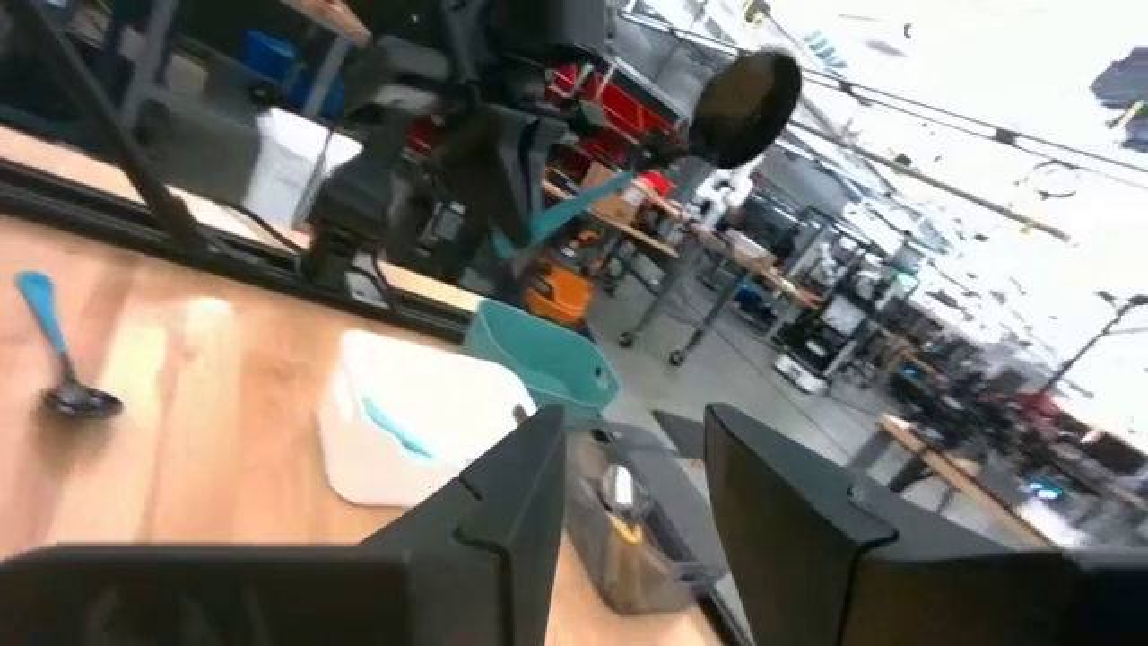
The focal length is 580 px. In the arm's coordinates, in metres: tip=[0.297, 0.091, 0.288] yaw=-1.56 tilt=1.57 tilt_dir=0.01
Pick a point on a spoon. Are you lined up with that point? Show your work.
Spoon: at (81, 402)
Where the gripper would land if lowered straight down: below the image
Gap right in the image: about -0.239 m
Gap up in the image: about 0.250 m
Image right, in the arm's axes = (cos(yaw), sin(yaw)) = (cos(-1.56), sin(-1.56)) = (0.011, -1.000)
Image up, in the arm's axes = (-sin(yaw), cos(yaw)) = (1.000, 0.011)
Move = gap right * image right + gap up * image up = -0.239 * (0.011, -1.000) + 0.250 * (1.000, 0.011) = (0.247, 0.242) m
Target = tip + move = (0.297, 0.091) + (0.247, 0.242) = (0.544, 0.333) m
Distance to move = sqrt(0.247^2 + 0.242^2) = 0.346 m
Lined up (within 0.02 m)? 0.346 >= 0.02, so no
